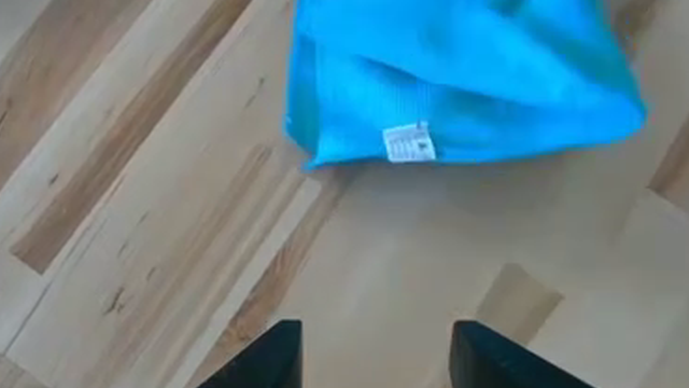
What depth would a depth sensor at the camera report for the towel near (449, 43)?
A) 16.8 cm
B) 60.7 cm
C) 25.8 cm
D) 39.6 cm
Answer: C
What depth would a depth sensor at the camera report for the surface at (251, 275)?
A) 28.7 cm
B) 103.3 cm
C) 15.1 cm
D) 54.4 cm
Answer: A
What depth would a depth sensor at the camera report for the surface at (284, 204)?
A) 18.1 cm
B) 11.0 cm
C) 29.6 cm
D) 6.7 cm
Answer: C
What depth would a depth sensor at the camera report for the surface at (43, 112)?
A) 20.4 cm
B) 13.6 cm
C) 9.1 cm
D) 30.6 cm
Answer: D
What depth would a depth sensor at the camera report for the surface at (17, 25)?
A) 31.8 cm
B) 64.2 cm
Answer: A
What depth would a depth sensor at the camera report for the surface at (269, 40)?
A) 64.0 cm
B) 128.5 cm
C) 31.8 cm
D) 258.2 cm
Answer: C
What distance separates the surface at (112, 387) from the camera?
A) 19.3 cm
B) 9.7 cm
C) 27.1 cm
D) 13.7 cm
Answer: C
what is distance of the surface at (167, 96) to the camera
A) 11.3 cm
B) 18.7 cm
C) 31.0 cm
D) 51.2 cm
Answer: C
